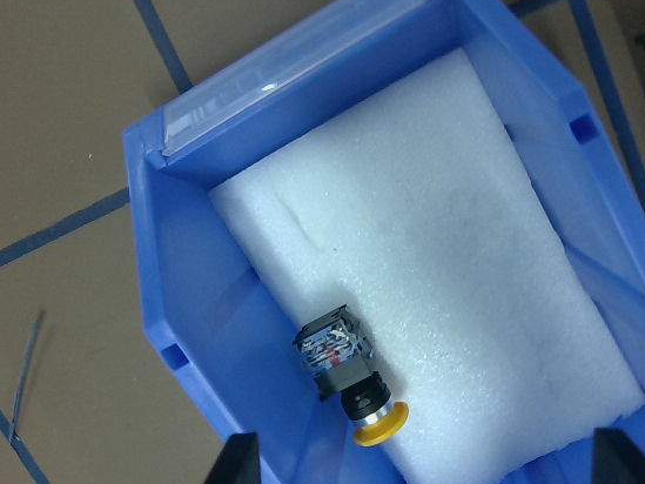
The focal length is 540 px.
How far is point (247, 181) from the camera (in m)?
0.322
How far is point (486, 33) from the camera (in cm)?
23.8
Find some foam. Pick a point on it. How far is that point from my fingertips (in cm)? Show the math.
Where the fingertips would meet: pixel (421, 443), depth: about 16.0 cm
Foam: pixel (401, 212), depth: about 32.4 cm
Forward = object depth - fingertip depth = 32.4 - 16.0 = 16.4 cm
Right of the fingertips: about 0.0 cm
Down from the fingertips: about -7.9 cm
Straight-line distance = sqrt(forward^2 + right^2 + down^2) = sqrt(16.4^2 + 0.0^2 + (-7.9)^2) = 18.2 cm
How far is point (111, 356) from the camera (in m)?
0.373
